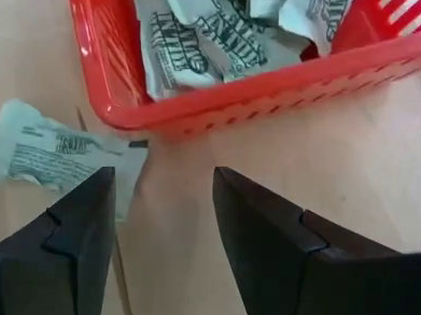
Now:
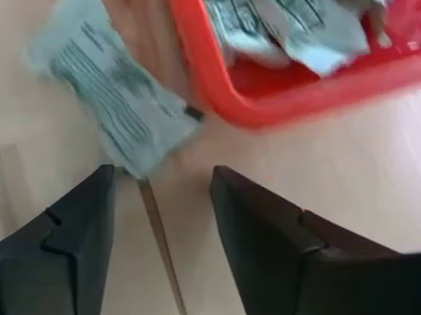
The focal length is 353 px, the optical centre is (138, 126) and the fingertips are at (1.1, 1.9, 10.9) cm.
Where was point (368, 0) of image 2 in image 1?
[304, 38]
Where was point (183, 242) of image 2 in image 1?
[142, 284]
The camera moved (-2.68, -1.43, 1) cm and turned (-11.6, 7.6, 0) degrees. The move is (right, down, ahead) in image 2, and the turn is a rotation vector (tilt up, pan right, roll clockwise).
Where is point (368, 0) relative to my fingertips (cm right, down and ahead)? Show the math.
Match in image 1: (304, 38)
Lens distortion: small
Without the rotation = (304, 38) rotated by (11.6, -7.6, 0) degrees = (259, -36)
Parallax in x = 259 − 368 = -109 px
Pixels from centre = 259 − 138 = 121 px
Depth = (focal length × move right − pixels from centre × move ahead) / parallax = (353 × (-2.68) − 121 × 1) / (-109) = (-946.04 − 121) / (-109) = -1067.04 / (-109) = 9.8 cm
Right of the camera = (x − centre x) × depth / focal length = (368 − 138) × 9.8 / 353 = 6.4 cm
Down from the camera = (y − centre y) × depth / focal length = (0 − 126) × 9.8 / 353 = -3.5 cm
From the fingertips = (right, down, depth) − fingertips = (6.4, -3.5, 9.8) − (1.1, 1.9, 10.9) = (5.3, -5.4, -1.1) cm
If I closed now, would that point be between the fingertips? no
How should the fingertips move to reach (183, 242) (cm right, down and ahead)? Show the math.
Match in image 1: (142, 284)
Lens distortion: small
Without the rotation = (142, 284) rotated by (11.6, -7.6, 0) degrees = (96, 205)
Parallax in x = 96 − 183 = -87 px
Pixels from centre = 96 − 138 = -42 px
Depth = (focal length × move right − pixels from centre × move ahead) / parallax = (353 × (-2.68) − (-42) × 1) / (-87) = (-946.04 − (-42)) / (-87) = -904.04 / (-87) = 10.4 cm
Right of the camera = (x − centre x) × depth / focal length = (183 − 138) × 10.4 / 353 = 1.3 cm
Down from the camera = (y − centre y) × depth / focal length = (242 − 126) × 10.4 / 353 = 3.4 cm
From the fingertips = (right, down, depth) − fingertips = (1.3, 3.4, 10.4) − (1.1, 1.9, 10.9) = (0.2, 1.5, -0.5) cm
If I closed now, would that point be between the fingertips? maybe
